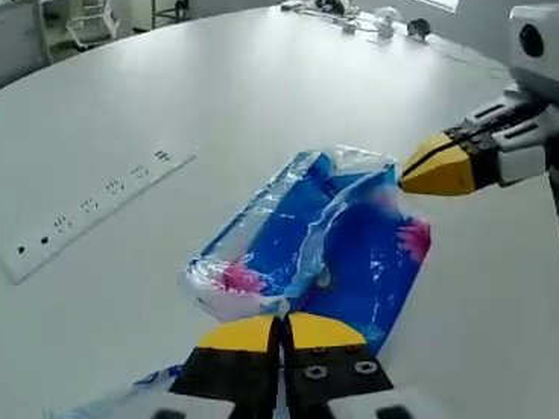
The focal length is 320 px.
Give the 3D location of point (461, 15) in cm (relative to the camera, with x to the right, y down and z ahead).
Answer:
(119.6, -122.4, 155.2)

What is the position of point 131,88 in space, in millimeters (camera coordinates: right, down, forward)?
(-297, -233, 555)

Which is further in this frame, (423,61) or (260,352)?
(423,61)

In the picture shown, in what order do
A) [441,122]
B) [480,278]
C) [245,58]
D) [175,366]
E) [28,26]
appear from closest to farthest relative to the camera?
[175,366]
[480,278]
[441,122]
[245,58]
[28,26]

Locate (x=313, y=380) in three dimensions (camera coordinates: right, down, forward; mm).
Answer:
(9, 46, 76)

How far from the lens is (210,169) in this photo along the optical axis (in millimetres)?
410

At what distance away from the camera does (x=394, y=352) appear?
258mm

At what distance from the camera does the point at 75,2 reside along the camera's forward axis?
2.204m

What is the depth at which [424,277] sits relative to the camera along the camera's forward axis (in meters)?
0.322

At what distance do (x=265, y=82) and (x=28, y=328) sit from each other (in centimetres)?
59.2

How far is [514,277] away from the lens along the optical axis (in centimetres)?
32.4

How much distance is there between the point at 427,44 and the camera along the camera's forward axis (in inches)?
45.89

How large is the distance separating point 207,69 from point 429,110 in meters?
0.508

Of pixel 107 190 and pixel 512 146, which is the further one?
pixel 107 190

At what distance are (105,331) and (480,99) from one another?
39.32 inches

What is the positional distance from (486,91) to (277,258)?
1.034 meters

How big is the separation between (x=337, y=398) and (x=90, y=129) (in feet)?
1.718

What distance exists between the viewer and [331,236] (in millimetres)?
159

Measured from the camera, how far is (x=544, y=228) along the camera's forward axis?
0.391m

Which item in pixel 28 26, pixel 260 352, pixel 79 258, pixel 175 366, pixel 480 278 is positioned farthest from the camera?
pixel 28 26

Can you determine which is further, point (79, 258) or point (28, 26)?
point (28, 26)

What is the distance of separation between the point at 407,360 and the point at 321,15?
56.26 inches

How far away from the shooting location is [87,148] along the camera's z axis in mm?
410
